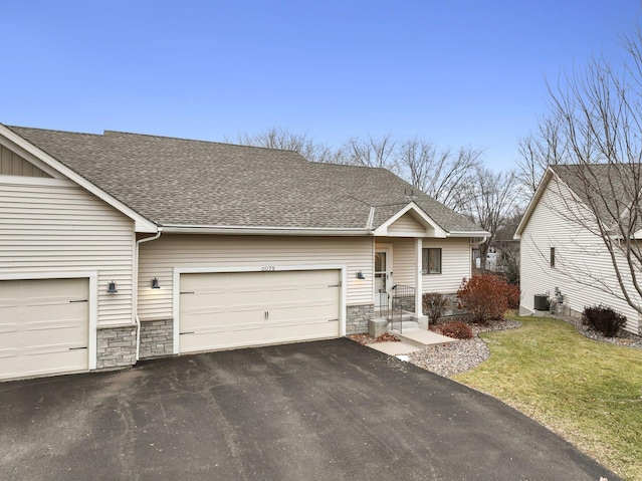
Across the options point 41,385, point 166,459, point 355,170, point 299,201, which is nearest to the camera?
point 166,459

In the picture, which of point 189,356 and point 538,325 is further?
point 538,325

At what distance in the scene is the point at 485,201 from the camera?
36257 mm

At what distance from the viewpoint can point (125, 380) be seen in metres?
7.50

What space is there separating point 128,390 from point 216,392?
1.68 meters

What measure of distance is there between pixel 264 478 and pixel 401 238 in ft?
34.1

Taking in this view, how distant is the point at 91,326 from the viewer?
7.95 metres

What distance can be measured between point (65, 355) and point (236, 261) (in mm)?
4215

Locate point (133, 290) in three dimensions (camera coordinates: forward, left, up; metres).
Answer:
(8.23, 4.20, -1.12)

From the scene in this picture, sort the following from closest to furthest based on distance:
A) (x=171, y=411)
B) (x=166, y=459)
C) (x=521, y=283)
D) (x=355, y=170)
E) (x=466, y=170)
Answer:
(x=166, y=459) → (x=171, y=411) → (x=355, y=170) → (x=521, y=283) → (x=466, y=170)

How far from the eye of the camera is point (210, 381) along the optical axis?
24.7ft

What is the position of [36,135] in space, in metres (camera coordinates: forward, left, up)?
(11.75, 9.07, 3.37)

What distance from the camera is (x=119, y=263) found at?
811 cm

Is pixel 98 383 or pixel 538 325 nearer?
pixel 98 383

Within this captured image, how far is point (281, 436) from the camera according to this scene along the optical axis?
530 centimetres

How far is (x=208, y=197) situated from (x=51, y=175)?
380cm

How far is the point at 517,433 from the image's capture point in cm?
540

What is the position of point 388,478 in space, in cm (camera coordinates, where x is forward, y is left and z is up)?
(432, -79, -279)

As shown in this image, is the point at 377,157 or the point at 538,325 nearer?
the point at 538,325

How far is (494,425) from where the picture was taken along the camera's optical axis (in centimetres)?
565

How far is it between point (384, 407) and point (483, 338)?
6.05 meters

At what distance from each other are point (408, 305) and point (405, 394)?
7.09m

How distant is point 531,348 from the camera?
1006 centimetres
